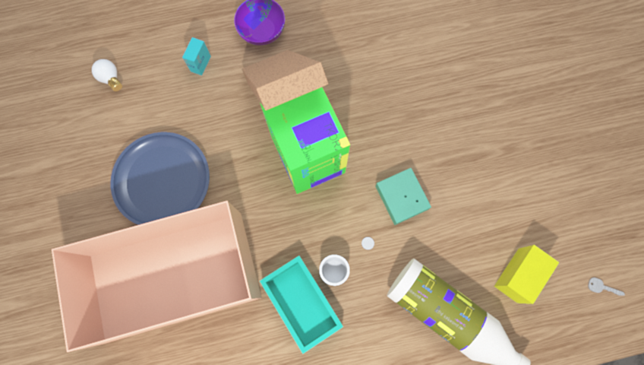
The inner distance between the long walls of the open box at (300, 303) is 55 mm.
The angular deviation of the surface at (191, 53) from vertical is 89°.
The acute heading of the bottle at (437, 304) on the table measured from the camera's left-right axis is 37°.
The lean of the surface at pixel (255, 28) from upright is 90°.
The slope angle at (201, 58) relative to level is 90°.
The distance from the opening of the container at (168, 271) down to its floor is 103 mm.
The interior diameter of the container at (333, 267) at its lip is 37 mm.
